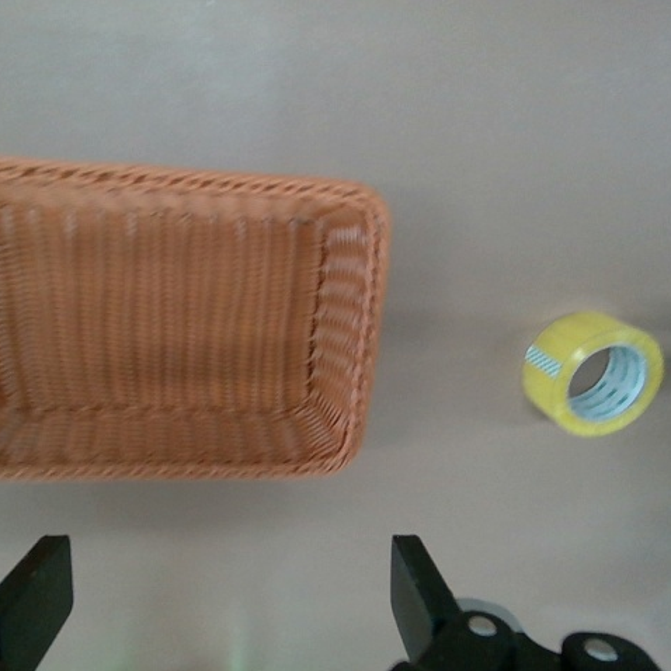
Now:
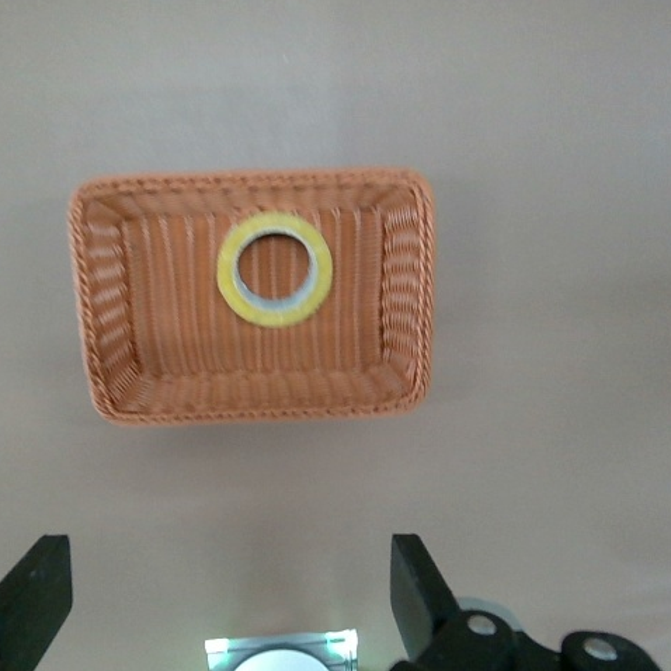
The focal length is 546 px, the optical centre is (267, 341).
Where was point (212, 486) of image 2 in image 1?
[95, 533]
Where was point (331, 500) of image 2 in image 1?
[238, 549]
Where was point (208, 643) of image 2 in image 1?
out of view
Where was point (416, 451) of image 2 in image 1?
[338, 499]
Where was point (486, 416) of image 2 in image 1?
[420, 464]
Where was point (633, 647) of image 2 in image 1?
on the gripper
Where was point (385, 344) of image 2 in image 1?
[313, 384]
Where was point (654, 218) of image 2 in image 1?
[633, 258]
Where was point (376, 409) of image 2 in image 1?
[297, 469]
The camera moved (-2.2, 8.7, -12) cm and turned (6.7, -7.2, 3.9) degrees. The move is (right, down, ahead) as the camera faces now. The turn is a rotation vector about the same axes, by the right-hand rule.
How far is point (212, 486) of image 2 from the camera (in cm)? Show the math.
In image 1: (95, 533)
Lens distortion: small
Without the rotation = (95, 533) rotated by (-6.7, 7.2, -3.9) degrees = (177, 610)
Disparity in y = 610 − 486 = 124 px
Pixels from centre = 610 − 341 = 269 px
Depth = (focal length × move down − pixels from centre × move ahead) / disparity = (546 × 8.7 − 269 × (-12)) / 124 = (4750.2 − (-3228)) / 124 = 7978.2 / 124 = 64.3 cm
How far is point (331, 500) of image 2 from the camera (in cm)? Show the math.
In image 1: (238, 549)
Lens distortion: small
Without the rotation = (238, 549) rotated by (-6.7, 7.2, -3.9) degrees = (324, 626)
Disparity in y = 626 − 500 = 126 px
Pixels from centre = 626 − 341 = 285 px
Depth = (focal length × move down − pixels from centre × move ahead) / disparity = (546 × 8.7 − 285 × (-12)) / 126 = (4750.2 − (-3420)) / 126 = 8170.2 / 126 = 64.8 cm
